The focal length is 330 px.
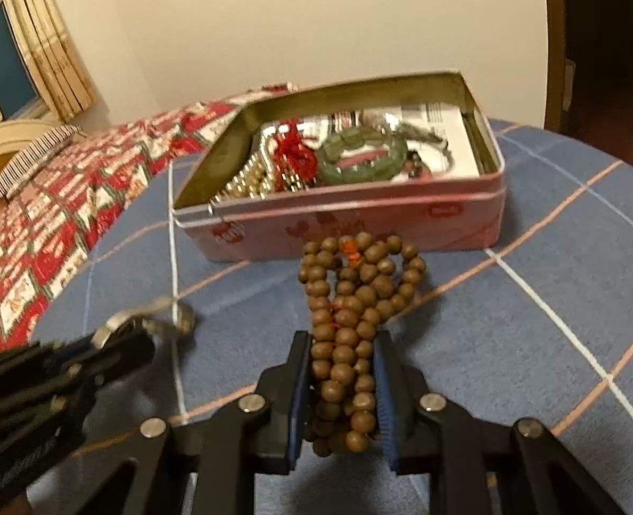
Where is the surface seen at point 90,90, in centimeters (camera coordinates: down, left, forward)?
(-107.9, 149.9, 154.8)

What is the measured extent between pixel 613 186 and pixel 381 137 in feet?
0.555

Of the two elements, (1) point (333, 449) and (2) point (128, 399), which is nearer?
(1) point (333, 449)

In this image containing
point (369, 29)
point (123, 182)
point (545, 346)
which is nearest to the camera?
point (545, 346)

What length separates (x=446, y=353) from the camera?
130mm

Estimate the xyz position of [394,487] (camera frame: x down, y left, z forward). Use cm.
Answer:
(8.6, -2.8, 9.7)

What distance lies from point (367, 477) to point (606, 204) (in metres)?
0.204

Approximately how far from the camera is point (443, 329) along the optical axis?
0.138 meters

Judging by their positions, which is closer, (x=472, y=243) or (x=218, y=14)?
(x=472, y=243)

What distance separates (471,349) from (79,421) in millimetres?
165

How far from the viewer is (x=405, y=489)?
0.096 metres

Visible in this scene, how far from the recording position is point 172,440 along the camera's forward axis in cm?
6.7

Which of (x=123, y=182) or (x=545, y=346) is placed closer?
(x=545, y=346)

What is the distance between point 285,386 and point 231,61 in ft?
5.912

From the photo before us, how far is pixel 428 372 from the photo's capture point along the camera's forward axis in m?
0.127

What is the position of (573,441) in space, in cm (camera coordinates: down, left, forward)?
(7.2, -9.9, 8.2)

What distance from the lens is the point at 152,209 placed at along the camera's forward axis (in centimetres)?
28.5

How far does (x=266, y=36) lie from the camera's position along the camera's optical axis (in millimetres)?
1266

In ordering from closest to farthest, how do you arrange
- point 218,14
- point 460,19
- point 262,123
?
point 262,123 < point 460,19 < point 218,14

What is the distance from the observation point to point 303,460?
0.115 m

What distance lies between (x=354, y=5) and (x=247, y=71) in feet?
2.275

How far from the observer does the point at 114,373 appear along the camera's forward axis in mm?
123

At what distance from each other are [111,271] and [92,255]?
0.052m
